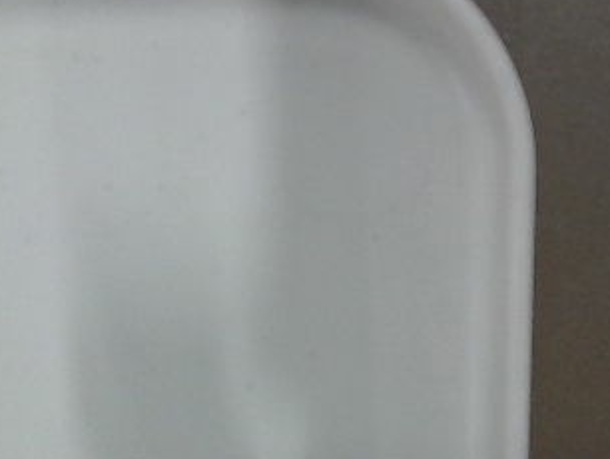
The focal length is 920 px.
The spot at column 166, row 330 is how far from the spot at column 262, row 266 in centimeters? Round it.
approx. 2 cm
Please report the distance between the lens and the spot at column 401, row 102. Report lengths in centimeters. Round it.
approx. 14 cm
Could you estimate how far the spot at column 479, row 286 is from the camera in centimeters? Round it.
approx. 14 cm
Determine the distance from the spot at column 479, row 286 to the spot at column 292, row 34. Report lengths in centimeters. Round it.
approx. 5 cm
Looking at this photo, what's the depth of the spot at column 166, row 330 in centimeters? Round it.
approx. 15 cm
